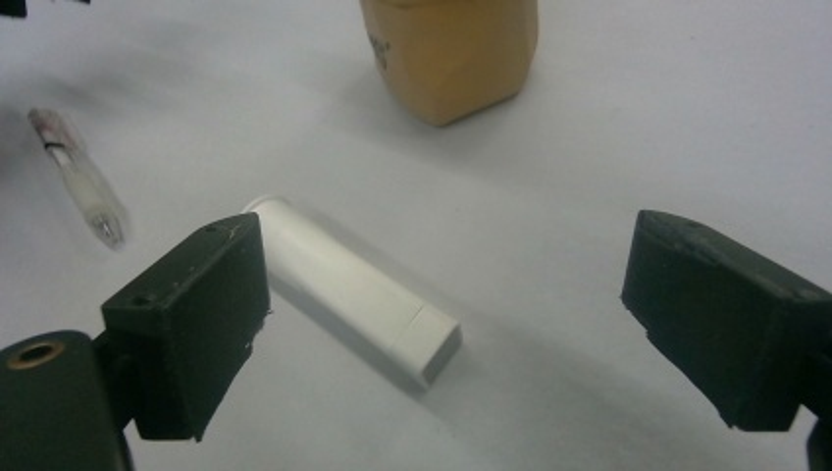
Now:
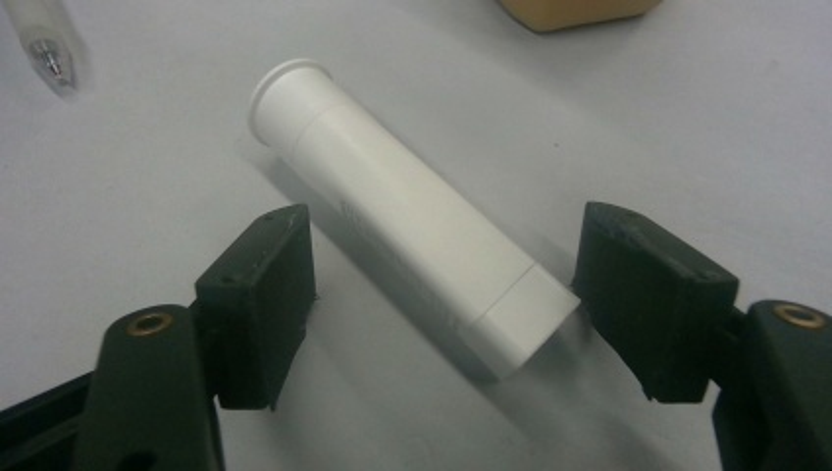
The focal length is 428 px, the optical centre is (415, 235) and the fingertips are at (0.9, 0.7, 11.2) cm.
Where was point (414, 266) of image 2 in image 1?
[348, 320]
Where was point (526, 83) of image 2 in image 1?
[433, 167]
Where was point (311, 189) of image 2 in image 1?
[279, 279]
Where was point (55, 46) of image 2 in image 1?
[107, 216]
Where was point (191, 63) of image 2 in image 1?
[197, 207]
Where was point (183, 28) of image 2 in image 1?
[189, 182]
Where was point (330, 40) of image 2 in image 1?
[292, 167]
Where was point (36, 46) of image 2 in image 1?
[95, 220]
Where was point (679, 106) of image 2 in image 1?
[549, 159]
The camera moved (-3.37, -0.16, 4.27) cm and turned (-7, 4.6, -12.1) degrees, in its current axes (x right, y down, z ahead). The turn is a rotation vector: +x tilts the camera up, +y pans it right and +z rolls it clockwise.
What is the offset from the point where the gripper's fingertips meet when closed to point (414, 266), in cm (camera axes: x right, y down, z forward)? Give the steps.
Same point in image 1: (348, 320)
Lens distortion: small
With the camera's turn undone = (348, 320) rotated by (7, -4.6, 12.1) degrees = (303, 249)
Parallax in x = 303 - 414 = -111 px
Pixels from centre = 303 - 415 = -112 px
Depth = (focal length · move right - pixels from centre · move ahead) / parallax = (428 · (-3.37) - (-112) · 4.27) / (-111) = (-1442.36 - (-478.24)) / (-111) = -964.12 / (-111) = 8.7 cm
Right of the camera = (x - centre x) · depth / focal length = (414 - 415) · 8.7 / 428 = 0.0 cm
Down from the camera = (y - centre y) · depth / focal length = (266 - 235) · 8.7 / 428 = 0.6 cm
Offset = (right, down, depth) - fingertips = (0.0, 0.6, 8.7) - (0.9, 0.7, 11.2) = (-0.9, -0.1, -2.5) cm
If I closed now, would that point be between the fingertips? yes
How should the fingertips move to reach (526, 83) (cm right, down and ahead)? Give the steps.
Same point in image 1: (433, 167)
Lens distortion: small
With the camera's turn undone = (433, 167) rotated by (7, -4.6, 12.1) degrees = (419, 114)
Parallax in x = 419 - 526 = -107 px
Pixels from centre = 419 - 415 = 4 px
Depth = (focal length · move right - pixels from centre · move ahead) / parallax = (428 · (-3.37) - 4 · 4.27) / (-107) = (-1442.36 - 17.08) / (-107) = -1459.44 / (-107) = 13.6 cm
Right of the camera = (x - centre x) · depth / focal length = (526 - 415) · 13.6 / 428 = 3.5 cm
Down from the camera = (y - centre y) · depth / focal length = (83 - 235) · 13.6 / 428 = -4.8 cm
Offset = (right, down, depth) - fingertips = (3.5, -4.8, 13.6) - (0.9, 0.7, 11.2) = (2.6, -5.5, 2.4) cm
If I closed now, would that point be between the fingertips? no
